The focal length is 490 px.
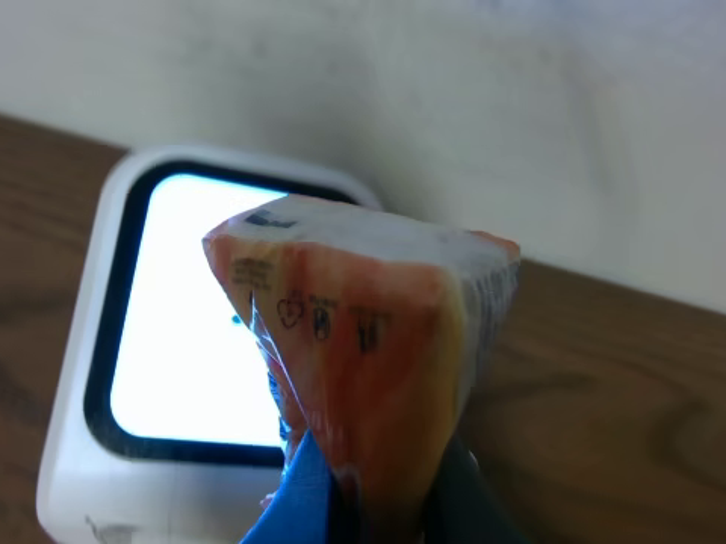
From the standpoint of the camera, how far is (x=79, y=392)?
12.4 centimetres

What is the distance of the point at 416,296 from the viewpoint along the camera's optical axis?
0.211 ft

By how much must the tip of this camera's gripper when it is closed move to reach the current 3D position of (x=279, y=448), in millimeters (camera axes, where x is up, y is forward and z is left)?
(-15, 42, 24)

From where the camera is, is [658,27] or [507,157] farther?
[507,157]

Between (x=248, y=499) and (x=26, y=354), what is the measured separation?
11.9 cm

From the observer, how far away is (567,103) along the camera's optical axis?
0.188m

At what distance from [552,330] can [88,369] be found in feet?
0.744

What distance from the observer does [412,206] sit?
0.252 meters

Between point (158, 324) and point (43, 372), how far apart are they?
0.090 meters

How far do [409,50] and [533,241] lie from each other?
136mm

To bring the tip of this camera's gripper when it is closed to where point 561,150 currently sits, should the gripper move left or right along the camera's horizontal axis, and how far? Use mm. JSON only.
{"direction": "right", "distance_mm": 85}

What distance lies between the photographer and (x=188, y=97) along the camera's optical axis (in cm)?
20.6

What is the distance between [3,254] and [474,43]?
0.670ft

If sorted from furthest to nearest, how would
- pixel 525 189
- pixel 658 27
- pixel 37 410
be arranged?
pixel 525 189
pixel 37 410
pixel 658 27

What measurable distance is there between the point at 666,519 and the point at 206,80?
0.958ft

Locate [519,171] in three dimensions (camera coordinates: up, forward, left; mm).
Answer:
(46, 223, -72)

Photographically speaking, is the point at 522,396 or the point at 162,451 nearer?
the point at 162,451

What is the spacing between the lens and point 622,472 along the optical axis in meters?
0.241

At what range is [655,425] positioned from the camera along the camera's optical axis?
26.0 centimetres

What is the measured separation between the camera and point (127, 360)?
129 mm

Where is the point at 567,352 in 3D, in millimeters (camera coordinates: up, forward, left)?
(-44, 265, -112)

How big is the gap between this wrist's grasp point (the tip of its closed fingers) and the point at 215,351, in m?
0.060

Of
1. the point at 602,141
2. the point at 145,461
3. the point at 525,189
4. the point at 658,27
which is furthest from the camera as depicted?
the point at 525,189

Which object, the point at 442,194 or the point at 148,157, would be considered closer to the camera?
the point at 148,157

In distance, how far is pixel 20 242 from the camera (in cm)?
20.7

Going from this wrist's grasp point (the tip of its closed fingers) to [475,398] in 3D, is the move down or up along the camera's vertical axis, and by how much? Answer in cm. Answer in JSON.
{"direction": "down", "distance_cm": 2.6}

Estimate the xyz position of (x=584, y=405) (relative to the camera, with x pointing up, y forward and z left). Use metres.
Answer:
(-0.070, 0.253, -0.115)
